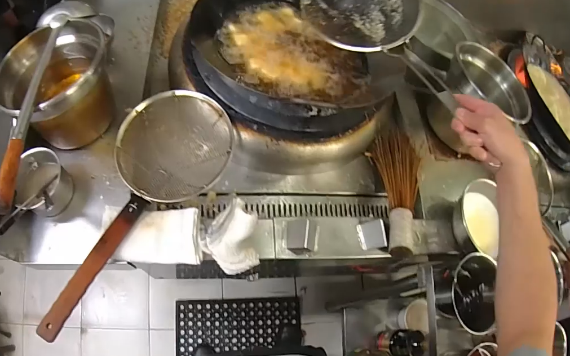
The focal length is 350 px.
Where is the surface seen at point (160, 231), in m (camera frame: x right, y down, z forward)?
(-0.219, 0.091, 0.576)

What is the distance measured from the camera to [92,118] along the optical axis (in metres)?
0.58

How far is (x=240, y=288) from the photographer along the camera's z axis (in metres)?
1.27

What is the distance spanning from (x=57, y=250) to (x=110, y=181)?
0.567 ft

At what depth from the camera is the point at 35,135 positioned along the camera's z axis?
0.60 m

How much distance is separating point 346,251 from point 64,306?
51.3 centimetres

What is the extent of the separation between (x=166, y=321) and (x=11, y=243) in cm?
78.8

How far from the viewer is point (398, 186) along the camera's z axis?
68.8 centimetres

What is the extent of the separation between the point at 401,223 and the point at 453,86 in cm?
35.7

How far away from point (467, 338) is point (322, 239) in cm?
41.7

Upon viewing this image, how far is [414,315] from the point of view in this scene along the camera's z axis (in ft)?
3.65

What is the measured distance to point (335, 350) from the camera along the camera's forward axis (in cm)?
116.8

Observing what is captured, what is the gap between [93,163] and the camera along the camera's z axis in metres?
0.63

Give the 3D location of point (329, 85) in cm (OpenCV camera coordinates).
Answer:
(9.0, -18.3, 66.0)

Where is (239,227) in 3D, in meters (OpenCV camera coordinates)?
(-0.073, 0.080, 0.553)

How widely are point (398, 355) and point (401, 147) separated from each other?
64.9 centimetres

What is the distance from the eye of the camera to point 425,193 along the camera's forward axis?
78.7 centimetres

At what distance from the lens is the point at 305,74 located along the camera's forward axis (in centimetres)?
66.2
